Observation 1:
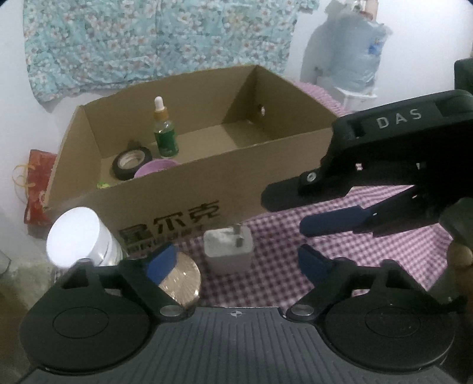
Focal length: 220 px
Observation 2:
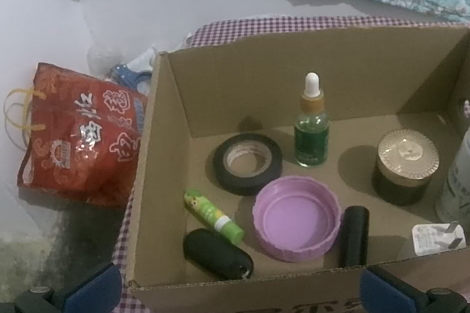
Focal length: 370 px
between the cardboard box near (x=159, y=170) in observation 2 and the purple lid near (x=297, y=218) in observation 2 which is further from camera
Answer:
purple lid
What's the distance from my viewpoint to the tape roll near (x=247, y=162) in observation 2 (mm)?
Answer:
337
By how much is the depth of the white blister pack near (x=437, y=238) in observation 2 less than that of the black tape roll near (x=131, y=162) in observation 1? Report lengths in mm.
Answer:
70
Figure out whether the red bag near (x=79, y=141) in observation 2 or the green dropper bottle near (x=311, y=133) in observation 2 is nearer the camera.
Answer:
green dropper bottle
